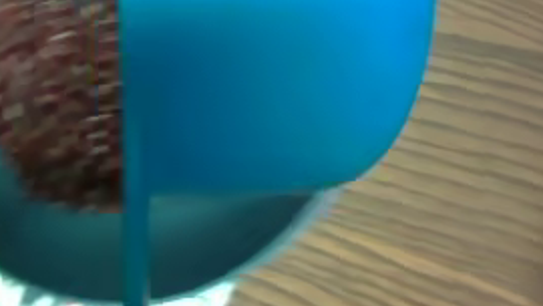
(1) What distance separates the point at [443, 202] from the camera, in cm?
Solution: 34.3 centimeters, roughly.
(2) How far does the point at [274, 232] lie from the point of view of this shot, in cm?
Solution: I'd say 22.3 centimeters.
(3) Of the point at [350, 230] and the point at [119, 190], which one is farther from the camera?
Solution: Looks like the point at [350, 230].
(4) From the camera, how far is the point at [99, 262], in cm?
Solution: 22.9 centimeters from the camera.
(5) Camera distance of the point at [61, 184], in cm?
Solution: It's 25.0 centimeters away.
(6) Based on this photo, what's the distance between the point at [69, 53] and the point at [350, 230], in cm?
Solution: 16.3 centimeters
